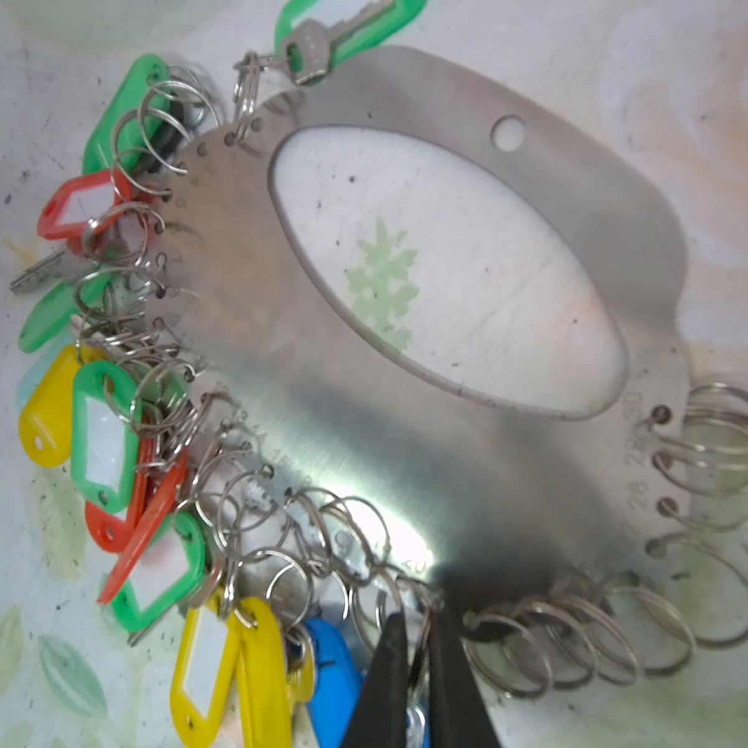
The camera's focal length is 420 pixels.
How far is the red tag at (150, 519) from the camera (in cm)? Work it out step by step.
Actual size ~ 5.2 cm
Edges: (97, 602), (187, 463)
Apparent size = sqrt((187 - 97)**2 + (602 - 463)**2) = 166 px
Depth = focal length * actual size / apparent size = 420 * 5.2 / 166 = 13.2 cm
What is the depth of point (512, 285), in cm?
10.9
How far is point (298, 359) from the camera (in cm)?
12.2
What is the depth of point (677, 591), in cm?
9.8
